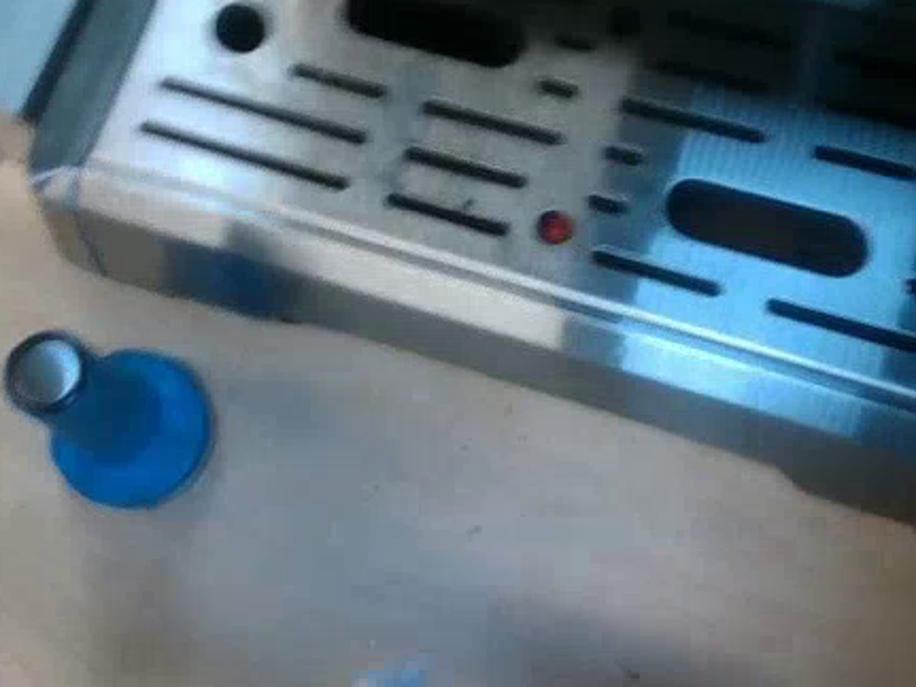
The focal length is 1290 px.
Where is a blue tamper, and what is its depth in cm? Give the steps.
Pixel: (113, 420)
Edge pixels: (88, 498), (121, 350)
Size in the image = √((121 - 88)² + (498 - 350)²) = 152 px
Actual size ≈ 4.6 cm
Distance = focal length × actual size / size in the image = 1290 × 4.6 / 152 = 39.0 cm
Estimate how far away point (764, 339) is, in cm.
34.1
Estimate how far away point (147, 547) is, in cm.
40.3
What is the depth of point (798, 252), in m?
0.36
